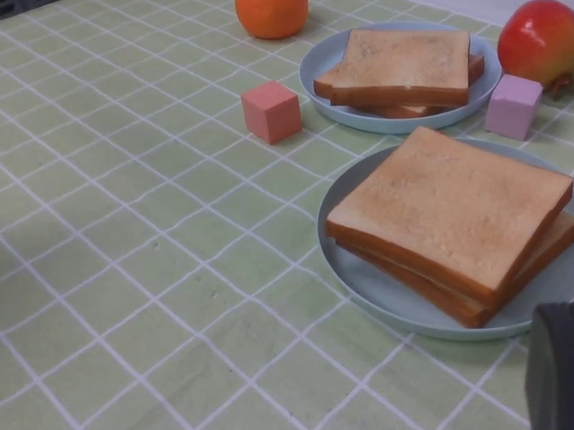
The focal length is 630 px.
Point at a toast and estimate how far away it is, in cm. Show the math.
Position in the image: (453, 208)
Edge pixels: (372, 172), (535, 243)
Span in pixels = sqrt((535 - 372)^2 + (243 - 172)^2) = 178 px
Physical span ≈ 11.4 cm
Distance = focal length * physical span / span in pixels = 630 * 11.4 / 178 = 40.3 cm
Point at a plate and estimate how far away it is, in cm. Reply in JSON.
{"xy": [381, 295], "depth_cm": 39.6}
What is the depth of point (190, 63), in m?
0.653
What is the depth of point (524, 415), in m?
0.329
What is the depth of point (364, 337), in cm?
37.3
